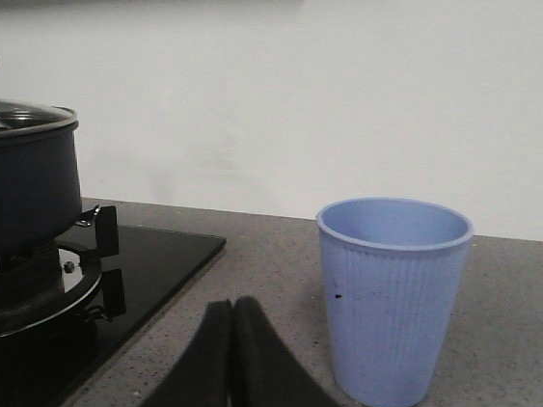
What's your best estimate of how long the light-blue ribbed cup near [393, 252] is?
[a] 0.12 m
[b] 0.06 m
[a]
